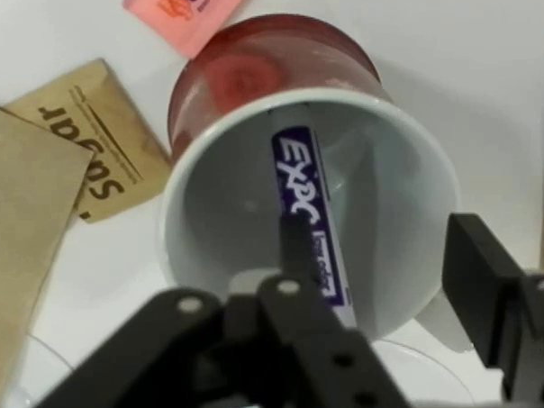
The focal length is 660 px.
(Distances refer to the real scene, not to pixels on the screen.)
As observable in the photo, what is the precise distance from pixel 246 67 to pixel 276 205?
0.082 meters

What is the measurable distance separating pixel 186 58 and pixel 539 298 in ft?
0.564

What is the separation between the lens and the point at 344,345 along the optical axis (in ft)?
0.332

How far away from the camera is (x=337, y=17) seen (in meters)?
0.256

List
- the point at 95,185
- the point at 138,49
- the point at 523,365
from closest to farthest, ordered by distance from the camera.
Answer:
the point at 523,365 < the point at 138,49 < the point at 95,185

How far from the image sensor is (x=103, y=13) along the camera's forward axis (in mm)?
247

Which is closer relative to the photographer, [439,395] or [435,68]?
[435,68]

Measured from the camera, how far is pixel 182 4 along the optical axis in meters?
0.241

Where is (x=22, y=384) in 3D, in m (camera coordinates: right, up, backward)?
(-0.123, -0.088, -0.325)

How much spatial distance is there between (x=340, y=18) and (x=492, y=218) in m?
0.121

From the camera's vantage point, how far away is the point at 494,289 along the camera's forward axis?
137 mm

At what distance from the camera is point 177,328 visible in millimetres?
111

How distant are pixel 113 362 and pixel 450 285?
95 millimetres

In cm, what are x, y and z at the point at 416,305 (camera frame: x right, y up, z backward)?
(4.6, -3.2, -21.2)

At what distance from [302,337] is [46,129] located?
194 millimetres

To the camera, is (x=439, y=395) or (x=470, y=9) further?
(x=439, y=395)

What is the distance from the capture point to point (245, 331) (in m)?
0.120

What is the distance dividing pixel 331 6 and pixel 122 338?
181 mm

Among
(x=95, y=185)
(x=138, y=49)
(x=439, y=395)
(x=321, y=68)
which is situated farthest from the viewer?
(x=439, y=395)

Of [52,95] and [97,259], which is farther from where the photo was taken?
[97,259]

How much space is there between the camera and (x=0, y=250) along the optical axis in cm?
28.8

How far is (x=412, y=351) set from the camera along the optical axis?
34.3cm

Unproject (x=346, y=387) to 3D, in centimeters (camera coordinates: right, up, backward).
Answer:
(1.0, -2.5, -9.2)
